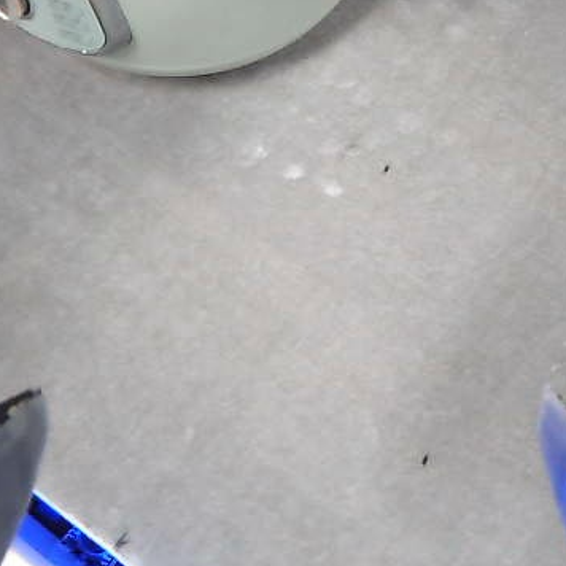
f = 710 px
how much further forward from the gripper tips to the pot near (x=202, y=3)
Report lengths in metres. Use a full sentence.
Looking down the gripper's axis, the fingertips are behind the pot near (x=202, y=3) by 0.258 m.
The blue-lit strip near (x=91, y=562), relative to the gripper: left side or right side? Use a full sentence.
Horizontally, the blue-lit strip near (x=91, y=562) is offset from the gripper to the left.
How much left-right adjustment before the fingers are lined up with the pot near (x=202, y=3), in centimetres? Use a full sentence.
Relative to the jaws, the side-to-side position of the pot near (x=202, y=3) is 5.1 cm left.
